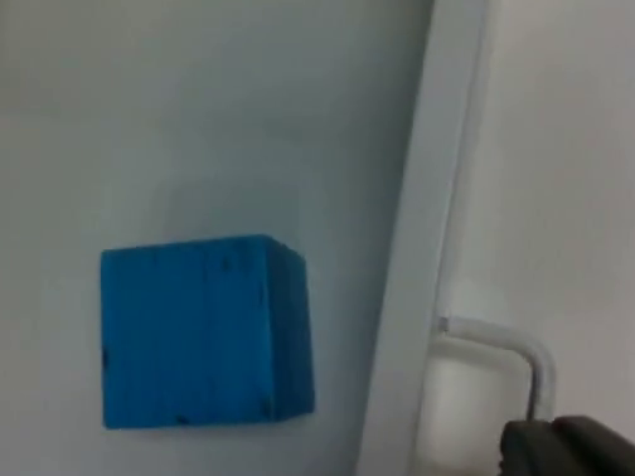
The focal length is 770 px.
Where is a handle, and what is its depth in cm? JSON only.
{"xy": [494, 333], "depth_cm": 23.8}
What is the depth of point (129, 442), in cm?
28.6
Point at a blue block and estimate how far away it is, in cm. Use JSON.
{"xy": [205, 333], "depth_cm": 21.6}
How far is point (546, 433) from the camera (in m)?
0.111
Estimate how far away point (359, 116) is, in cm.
26.8
